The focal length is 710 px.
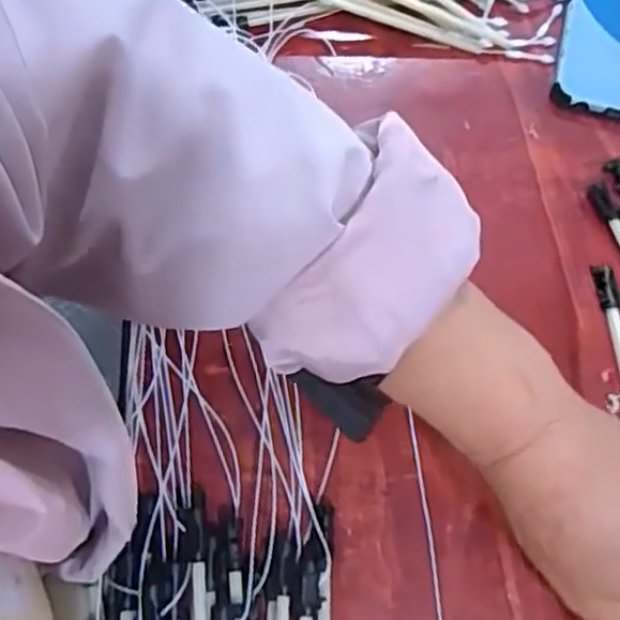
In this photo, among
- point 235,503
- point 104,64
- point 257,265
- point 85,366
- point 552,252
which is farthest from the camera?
point 552,252

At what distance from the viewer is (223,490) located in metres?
0.377

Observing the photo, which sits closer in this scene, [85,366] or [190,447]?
[85,366]

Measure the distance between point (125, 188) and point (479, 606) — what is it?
0.261 metres

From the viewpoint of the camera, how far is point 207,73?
0.820 feet

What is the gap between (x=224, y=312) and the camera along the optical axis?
0.277m

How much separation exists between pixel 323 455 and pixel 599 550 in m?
0.144

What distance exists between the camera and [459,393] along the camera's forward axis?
0.934 ft

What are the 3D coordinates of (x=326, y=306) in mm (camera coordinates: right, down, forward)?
(5, -2, 267)

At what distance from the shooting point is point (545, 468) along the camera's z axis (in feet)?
0.914

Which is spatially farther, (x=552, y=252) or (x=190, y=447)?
(x=552, y=252)

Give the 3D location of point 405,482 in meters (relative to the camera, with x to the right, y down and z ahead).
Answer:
(0.047, 0.085, 0.383)

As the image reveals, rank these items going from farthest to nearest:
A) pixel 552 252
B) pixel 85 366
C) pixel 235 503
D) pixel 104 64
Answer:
pixel 552 252 > pixel 235 503 > pixel 104 64 > pixel 85 366

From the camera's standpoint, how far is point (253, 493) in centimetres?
37.3

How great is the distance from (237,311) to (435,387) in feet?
0.268

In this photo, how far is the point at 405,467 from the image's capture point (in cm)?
38.4

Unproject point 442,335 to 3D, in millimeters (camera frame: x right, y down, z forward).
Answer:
(50, 8, 281)

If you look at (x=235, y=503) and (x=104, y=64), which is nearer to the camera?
(x=104, y=64)

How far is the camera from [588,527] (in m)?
0.277

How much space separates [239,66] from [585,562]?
0.220 meters

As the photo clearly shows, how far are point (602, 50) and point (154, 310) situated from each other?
13.59 inches

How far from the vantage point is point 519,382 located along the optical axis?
286 mm

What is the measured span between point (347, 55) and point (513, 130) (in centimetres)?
11.7
